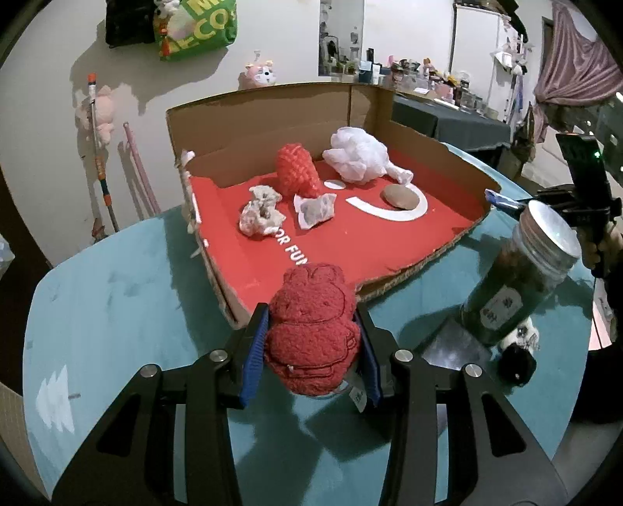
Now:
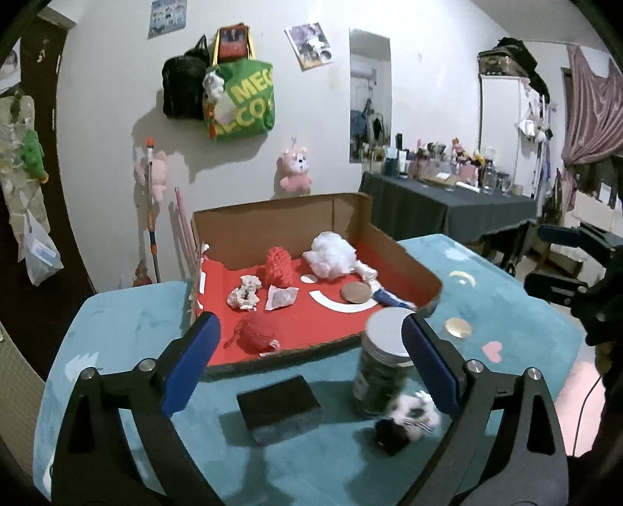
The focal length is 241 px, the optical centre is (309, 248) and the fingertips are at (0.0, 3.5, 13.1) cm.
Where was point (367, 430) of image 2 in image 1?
[492, 365]
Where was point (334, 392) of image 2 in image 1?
[437, 327]
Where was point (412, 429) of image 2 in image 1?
[530, 350]
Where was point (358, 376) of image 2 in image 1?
[501, 296]
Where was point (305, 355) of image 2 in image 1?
[395, 284]
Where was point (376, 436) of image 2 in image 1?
[498, 370]
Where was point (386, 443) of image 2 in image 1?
[520, 374]
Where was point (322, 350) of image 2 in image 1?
[414, 271]
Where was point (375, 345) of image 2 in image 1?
[549, 241]
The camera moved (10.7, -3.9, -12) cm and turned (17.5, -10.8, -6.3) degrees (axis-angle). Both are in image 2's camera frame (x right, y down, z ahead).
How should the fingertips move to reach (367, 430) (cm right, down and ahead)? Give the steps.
Same point in image 1: (492, 365)
Lens distortion: too large to triangulate
Depth ≈ 20.1 cm
Right of the camera ≈ 6.3 cm
Down from the camera ≈ 19.9 cm
Offset = (right, down, depth) - fingertips = (6.3, 19.9, 20.1) - (0.0, 3.5, 13.1) = (6.3, 16.4, 7.0) cm
If I closed now, would that point be between the fingertips? no
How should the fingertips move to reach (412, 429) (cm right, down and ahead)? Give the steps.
Same point in image 1: (530, 350)
Lens distortion: too large to triangulate
Depth ≈ 18.5 cm
Right of the camera ≈ 11.1 cm
Down from the camera ≈ 19.4 cm
Offset = (right, down, depth) - fingertips = (11.1, 19.4, 18.5) - (0.0, 3.5, 13.1) = (11.1, 15.9, 5.4) cm
If I closed now, would that point be between the fingertips? no
